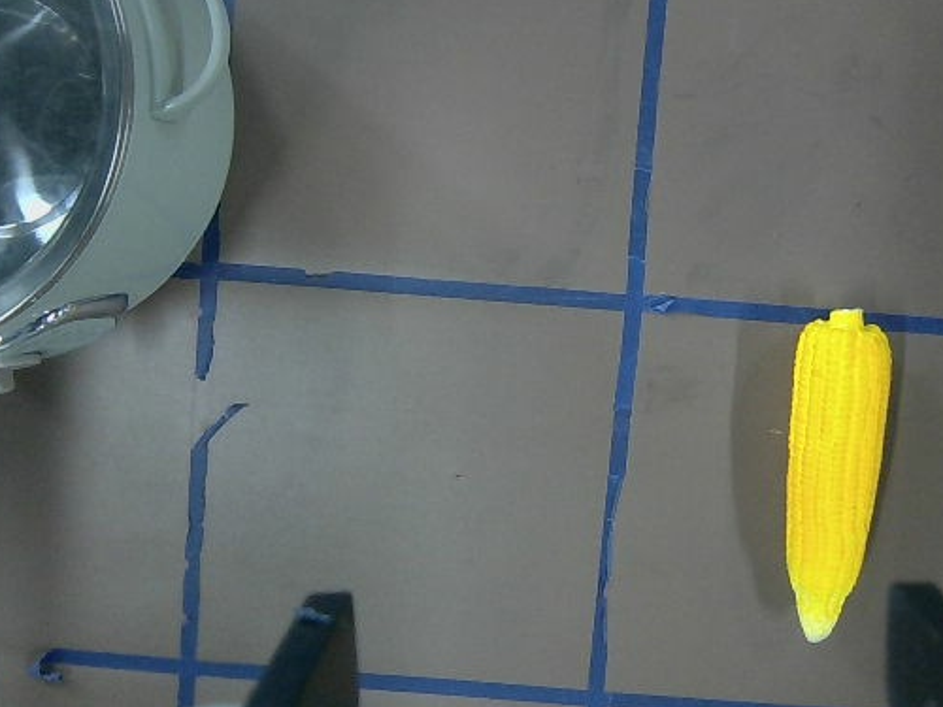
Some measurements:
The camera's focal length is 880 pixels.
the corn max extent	7.2 inches
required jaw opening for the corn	1.9 inches
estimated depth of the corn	18.1 inches
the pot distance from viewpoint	14.7 inches
